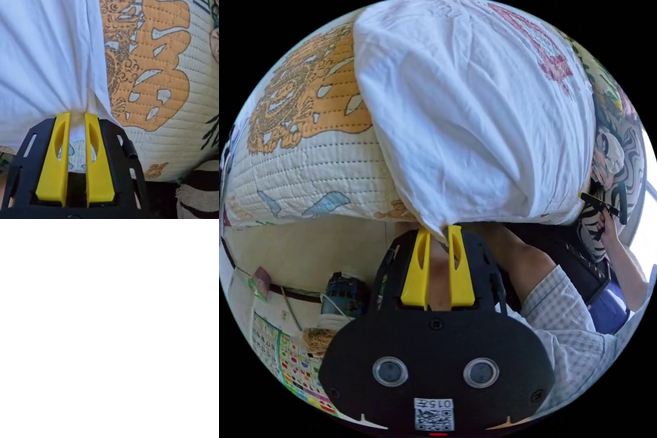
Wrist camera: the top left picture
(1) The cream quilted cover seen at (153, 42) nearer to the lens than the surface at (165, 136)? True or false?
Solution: true
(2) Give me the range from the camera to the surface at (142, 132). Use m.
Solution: The depth is 0.160 meters.
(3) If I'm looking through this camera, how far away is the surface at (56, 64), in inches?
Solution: About 4.7 inches from the camera.
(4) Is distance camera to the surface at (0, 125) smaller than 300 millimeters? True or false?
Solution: true
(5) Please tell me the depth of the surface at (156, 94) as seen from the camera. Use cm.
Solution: I'd estimate 14.2 centimeters.
